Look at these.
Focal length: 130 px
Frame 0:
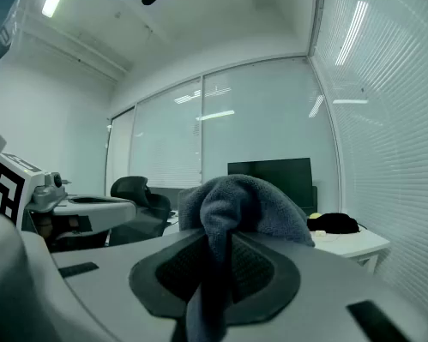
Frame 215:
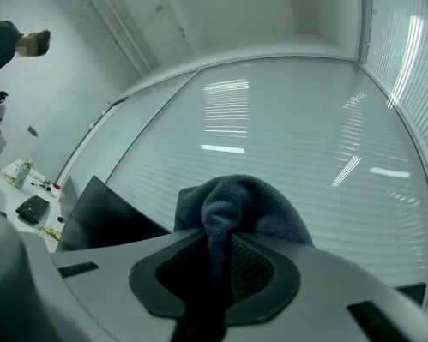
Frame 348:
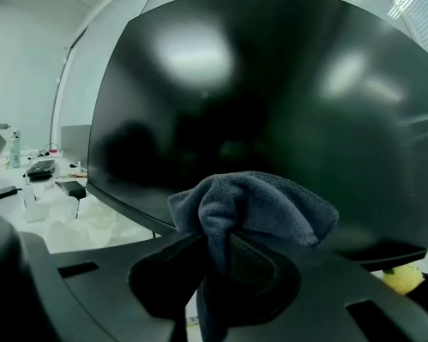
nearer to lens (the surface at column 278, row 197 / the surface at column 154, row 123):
the surface at column 278, row 197
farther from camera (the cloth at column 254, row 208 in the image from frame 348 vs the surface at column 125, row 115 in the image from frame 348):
the surface at column 125, row 115 in the image from frame 348
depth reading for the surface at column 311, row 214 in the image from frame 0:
81.2cm
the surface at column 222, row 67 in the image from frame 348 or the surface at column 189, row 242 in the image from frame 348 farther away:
the surface at column 222, row 67 in the image from frame 348
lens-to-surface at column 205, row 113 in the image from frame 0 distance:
137.5cm
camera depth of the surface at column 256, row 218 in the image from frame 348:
9.6cm
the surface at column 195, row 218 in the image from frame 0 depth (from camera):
10.7cm
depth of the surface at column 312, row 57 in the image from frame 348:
8.7cm
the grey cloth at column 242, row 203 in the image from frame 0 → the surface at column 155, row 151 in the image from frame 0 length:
177.9cm
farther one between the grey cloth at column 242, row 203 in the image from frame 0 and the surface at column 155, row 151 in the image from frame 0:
the surface at column 155, row 151 in the image from frame 0
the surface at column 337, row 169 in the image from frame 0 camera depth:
84.2cm
